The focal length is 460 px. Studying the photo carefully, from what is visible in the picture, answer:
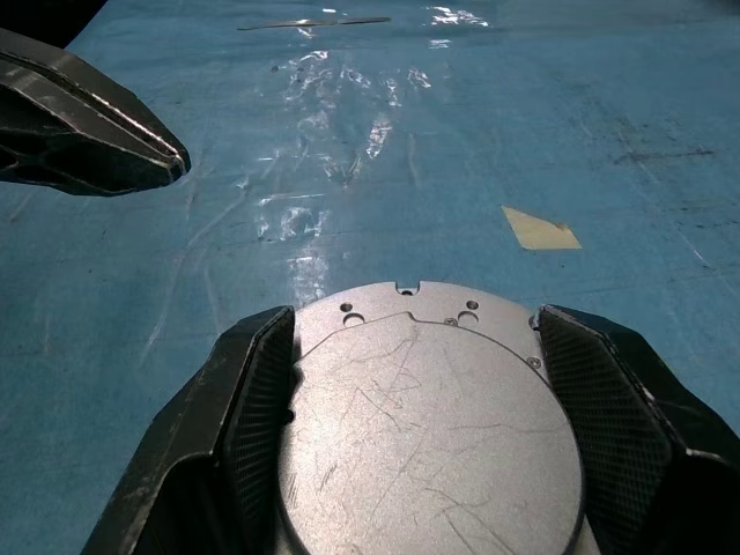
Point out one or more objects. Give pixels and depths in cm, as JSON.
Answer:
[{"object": "flat silver lid", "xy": [428, 429], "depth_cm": 8.3}]

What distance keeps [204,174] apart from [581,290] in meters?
0.177

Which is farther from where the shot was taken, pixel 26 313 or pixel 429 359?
pixel 26 313

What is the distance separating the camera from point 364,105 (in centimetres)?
27.1

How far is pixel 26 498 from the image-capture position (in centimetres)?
11.7

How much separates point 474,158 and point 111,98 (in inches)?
6.82

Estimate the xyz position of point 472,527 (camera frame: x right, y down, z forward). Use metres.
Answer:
(0.017, 0.039, 0.071)

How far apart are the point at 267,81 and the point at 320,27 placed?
0.103 m

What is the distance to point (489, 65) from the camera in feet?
1.021

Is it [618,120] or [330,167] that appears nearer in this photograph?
[330,167]

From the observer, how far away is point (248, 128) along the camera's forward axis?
253mm

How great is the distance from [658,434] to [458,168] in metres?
0.179

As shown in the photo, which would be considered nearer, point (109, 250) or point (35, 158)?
point (35, 158)

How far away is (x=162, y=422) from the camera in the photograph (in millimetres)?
66

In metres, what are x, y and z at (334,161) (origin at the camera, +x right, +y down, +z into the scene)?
(-0.015, -0.059, 0.230)

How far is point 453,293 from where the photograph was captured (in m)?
0.113

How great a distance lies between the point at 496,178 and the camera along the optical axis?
8.60 inches

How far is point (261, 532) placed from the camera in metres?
0.074
